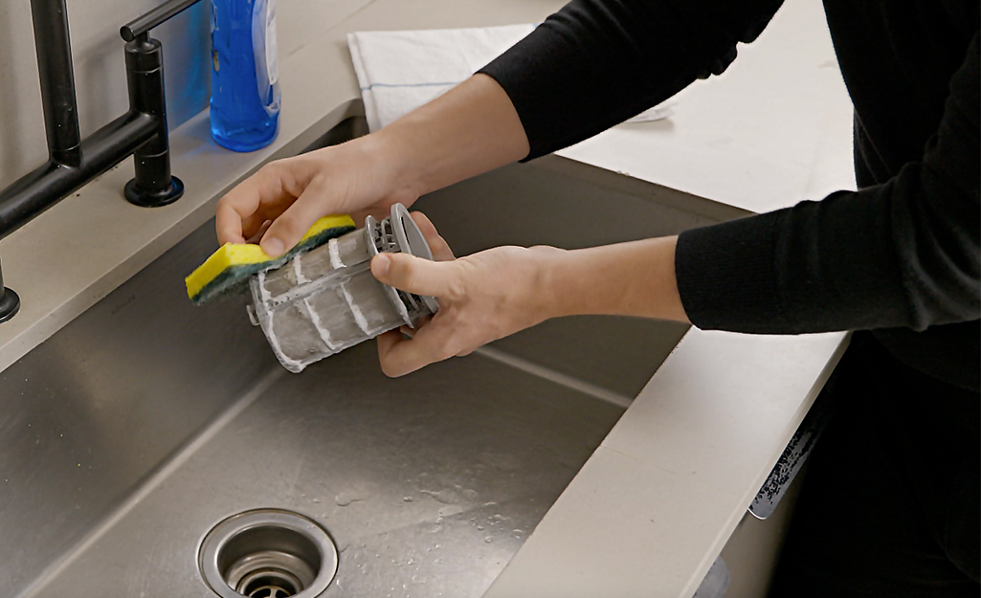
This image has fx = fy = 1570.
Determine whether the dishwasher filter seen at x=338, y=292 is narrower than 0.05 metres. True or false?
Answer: false
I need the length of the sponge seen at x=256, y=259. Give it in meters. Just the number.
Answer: 0.134
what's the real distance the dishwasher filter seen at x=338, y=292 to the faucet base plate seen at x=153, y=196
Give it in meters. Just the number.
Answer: 0.275
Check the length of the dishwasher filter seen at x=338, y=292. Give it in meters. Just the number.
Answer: 0.138
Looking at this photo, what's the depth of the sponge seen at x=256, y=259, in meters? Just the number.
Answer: 1.188
